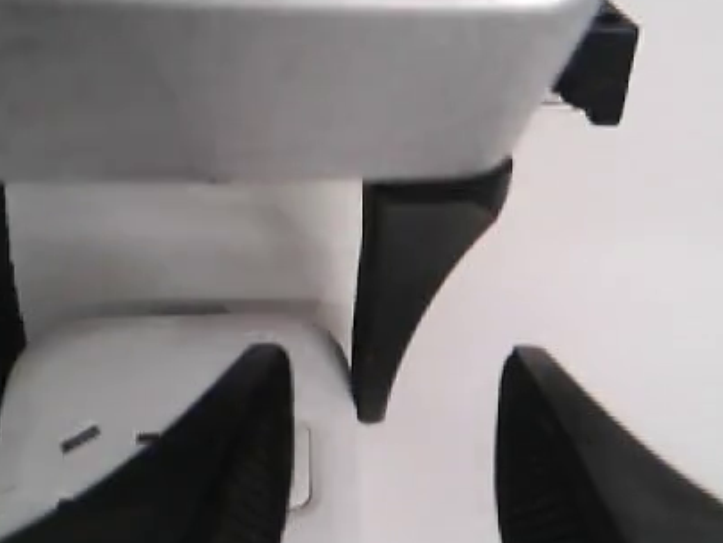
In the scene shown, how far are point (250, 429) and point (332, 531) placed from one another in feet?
0.317

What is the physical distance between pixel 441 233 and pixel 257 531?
63mm

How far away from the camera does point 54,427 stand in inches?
7.06

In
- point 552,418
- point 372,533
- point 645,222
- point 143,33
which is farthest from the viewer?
point 645,222

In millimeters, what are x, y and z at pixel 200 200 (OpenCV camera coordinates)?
(-42, -19, 231)

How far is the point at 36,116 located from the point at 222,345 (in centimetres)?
11.7

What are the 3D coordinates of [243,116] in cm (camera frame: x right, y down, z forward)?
(-1.1, -1.4, 8.1)

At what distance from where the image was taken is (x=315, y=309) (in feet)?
0.746

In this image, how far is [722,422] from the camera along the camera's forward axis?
235 millimetres

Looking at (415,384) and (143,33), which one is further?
(415,384)

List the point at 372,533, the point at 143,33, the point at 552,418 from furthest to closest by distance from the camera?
the point at 372,533, the point at 552,418, the point at 143,33

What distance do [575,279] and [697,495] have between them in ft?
0.540

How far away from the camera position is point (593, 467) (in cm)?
8.5

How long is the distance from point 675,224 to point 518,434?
168 millimetres

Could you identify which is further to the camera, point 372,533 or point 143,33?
point 372,533

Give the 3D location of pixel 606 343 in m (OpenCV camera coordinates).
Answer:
(0.066, 0.019, 0.237)

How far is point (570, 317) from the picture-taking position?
238 millimetres

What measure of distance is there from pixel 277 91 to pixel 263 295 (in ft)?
0.493

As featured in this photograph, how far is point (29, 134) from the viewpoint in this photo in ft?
0.259

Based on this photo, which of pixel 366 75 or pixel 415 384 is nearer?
pixel 366 75

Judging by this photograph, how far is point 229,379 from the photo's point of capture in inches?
4.13

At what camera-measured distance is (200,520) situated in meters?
0.074

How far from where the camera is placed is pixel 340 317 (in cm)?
22.8
